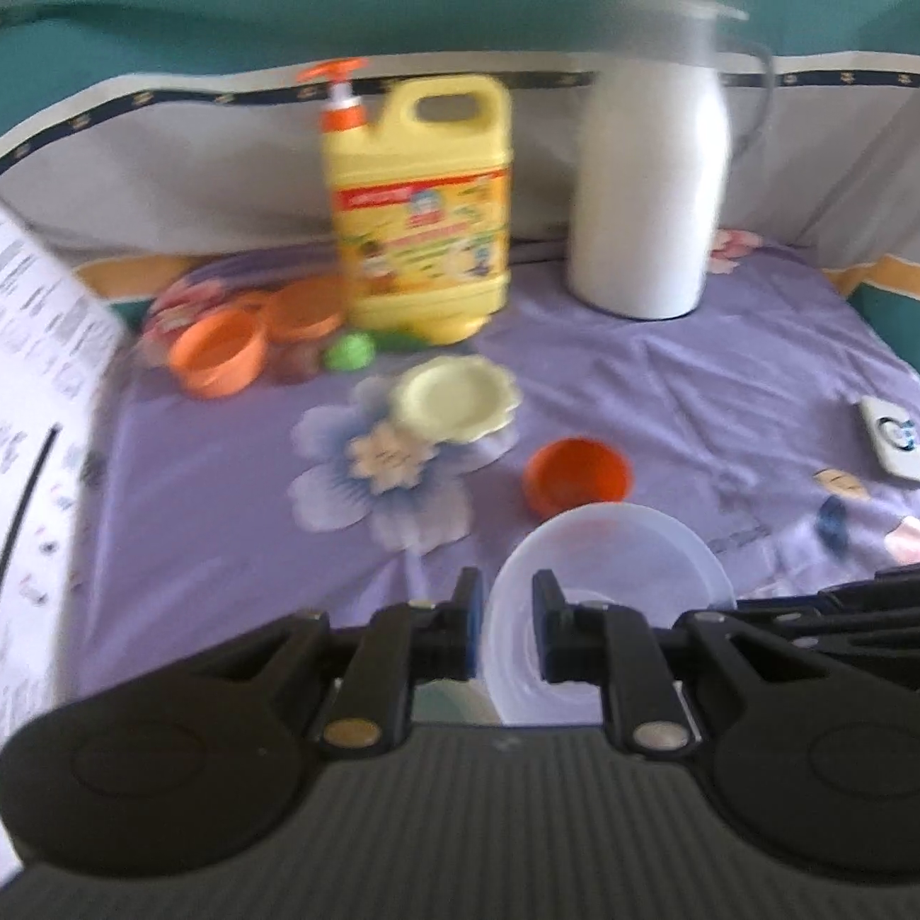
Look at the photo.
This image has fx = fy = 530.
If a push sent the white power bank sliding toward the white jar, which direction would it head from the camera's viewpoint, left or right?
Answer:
left
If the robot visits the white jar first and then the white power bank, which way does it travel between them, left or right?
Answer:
right
